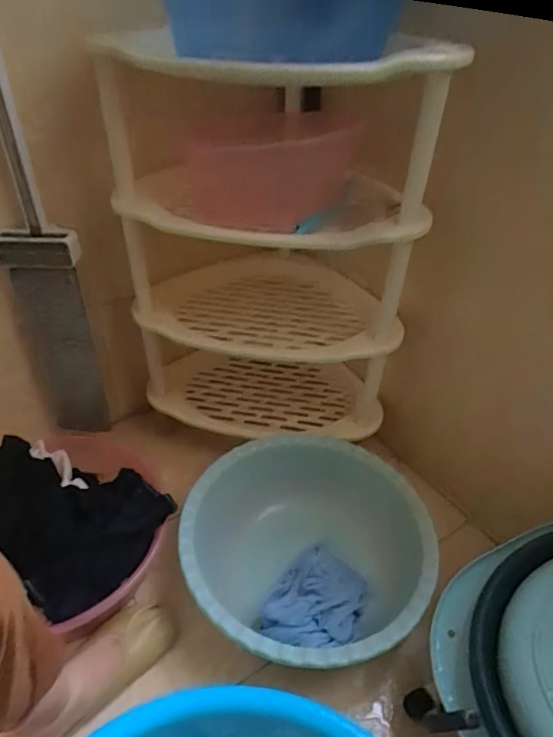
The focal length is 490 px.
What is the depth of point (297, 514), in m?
0.719
